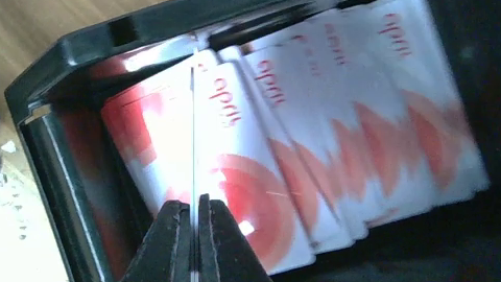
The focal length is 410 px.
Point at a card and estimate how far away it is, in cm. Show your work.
Location: (238, 173)
Edge pixels: (196, 78), (277, 272)
Span in pixels = sqrt((277 - 196)**2 + (272 - 78)**2) = 210 px
Physical span ~ 8.3 cm
Distance from the camera = focal length * physical span / span in pixels = 410 * 8.3 / 210 = 16.2 cm
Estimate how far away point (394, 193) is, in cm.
16.4
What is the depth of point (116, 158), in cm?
17.6
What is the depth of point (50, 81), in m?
0.120
